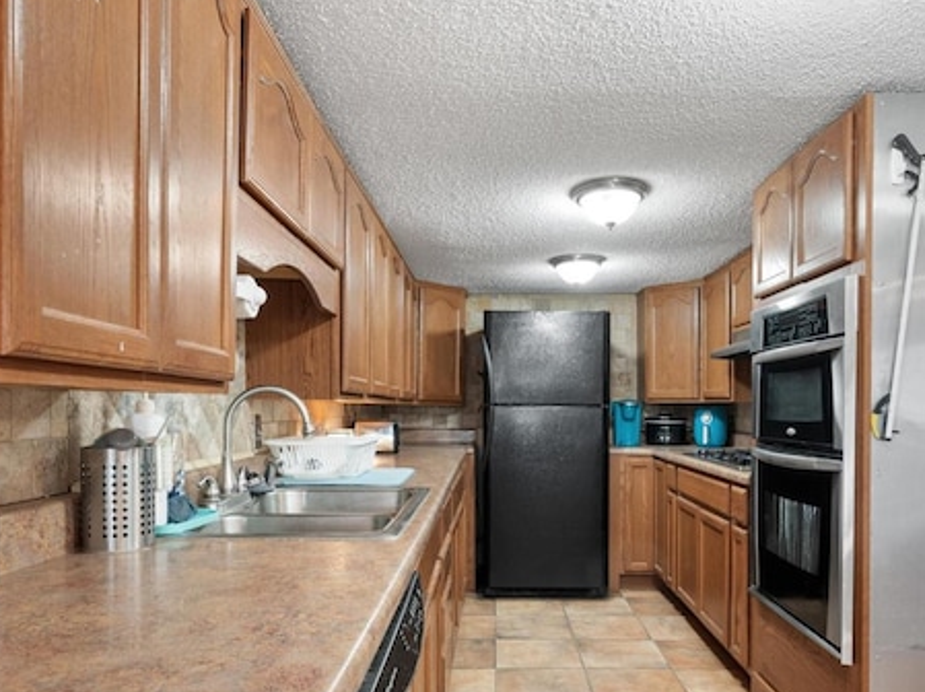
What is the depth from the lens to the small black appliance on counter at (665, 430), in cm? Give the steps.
Edge pixels: (643, 430), (687, 430)
Real size across the line of sight ≈ 30.4 cm
Size in pixels = 687 − 643 = 44 px
Focal length ≈ 640 px
Depth = focal length × real size ÷ size in pixels = 640 × 30.4 ÷ 44 = 442.2 cm
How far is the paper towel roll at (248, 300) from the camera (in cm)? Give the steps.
Edge pixels: (249, 275), (249, 320)
Real size across the line of sight ≈ 11.0 cm
Size in pixels = 320 − 275 = 45 px
Depth = focal length × real size ÷ size in pixels = 640 × 11.0 ÷ 45 = 156.4 cm
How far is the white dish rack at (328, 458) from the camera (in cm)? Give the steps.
Edge pixels: (270, 455), (377, 449)
Real size across the line of sight ≈ 37.3 cm
Size in pixels = √((377 − 270)² + (455 − 449)²) = 107 px
Depth = focal length × real size ÷ size in pixels = 640 × 37.3 ÷ 107 = 223.1 cm
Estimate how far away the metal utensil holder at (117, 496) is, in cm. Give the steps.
Edge pixels: (115, 447), (115, 552)
Real size across the line of sight ≈ 20.0 cm
Size in pixels = 552 − 447 = 105 px
Depth = focal length × real size ÷ size in pixels = 640 × 20.0 ÷ 105 = 121.9 cm
